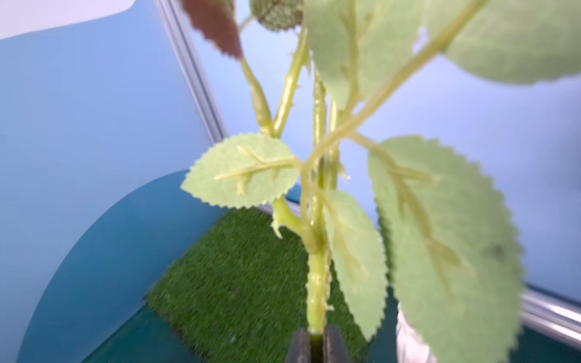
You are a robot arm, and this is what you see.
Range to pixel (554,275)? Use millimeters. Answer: 366
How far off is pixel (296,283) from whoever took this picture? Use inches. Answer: 23.5
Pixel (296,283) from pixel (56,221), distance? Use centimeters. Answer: 45.3
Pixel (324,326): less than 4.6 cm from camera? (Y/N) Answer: N.
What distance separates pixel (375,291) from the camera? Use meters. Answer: 0.087
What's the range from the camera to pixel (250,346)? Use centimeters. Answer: 51.4
